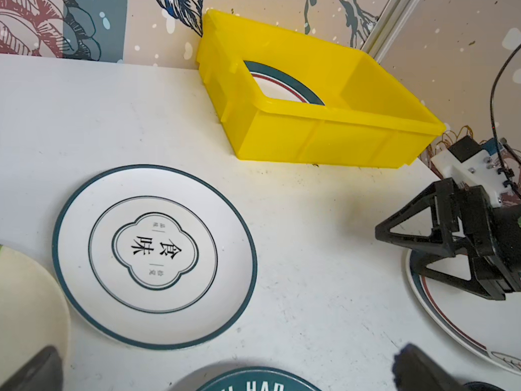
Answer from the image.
**Question:** Could you work out how far sideways the hand needs to shift to line up with the yellow plastic bin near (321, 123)?
**Answer:** Right: 134 mm.

**Question:** Distance the end effector must still advance to draw level with the yellow plastic bin?
**Answer:** 375 mm.

